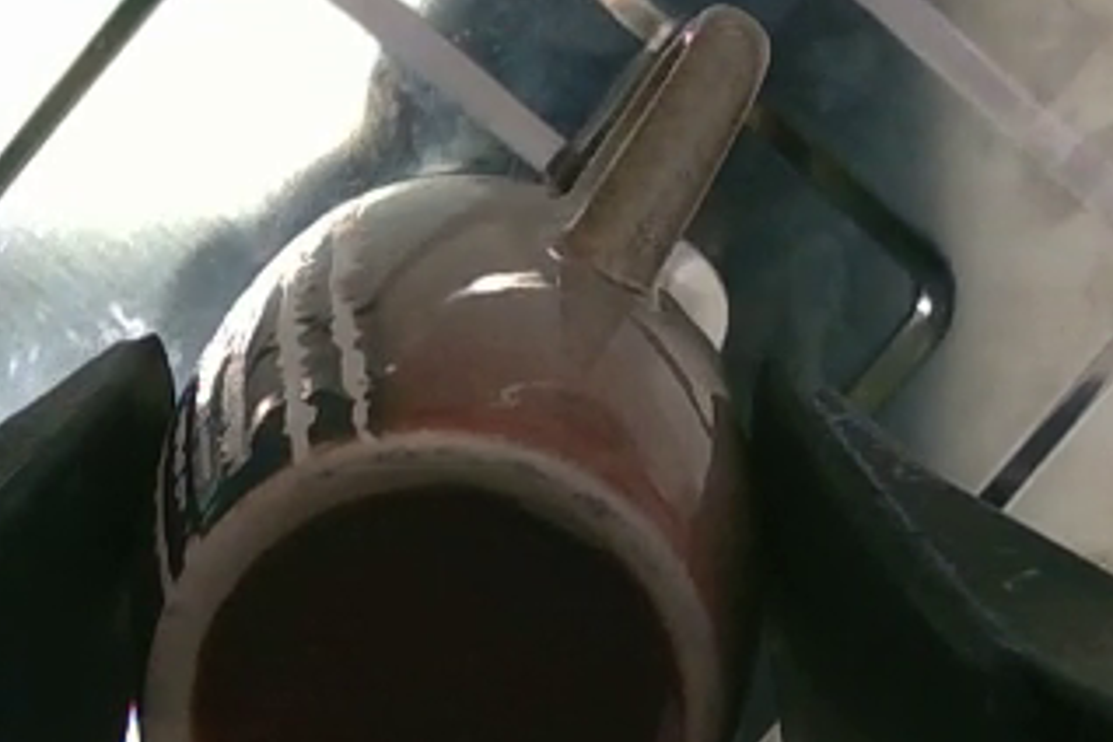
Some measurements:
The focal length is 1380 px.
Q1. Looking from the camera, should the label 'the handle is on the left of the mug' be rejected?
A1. Yes

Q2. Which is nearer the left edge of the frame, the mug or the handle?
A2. The mug

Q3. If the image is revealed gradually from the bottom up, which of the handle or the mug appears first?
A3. The mug

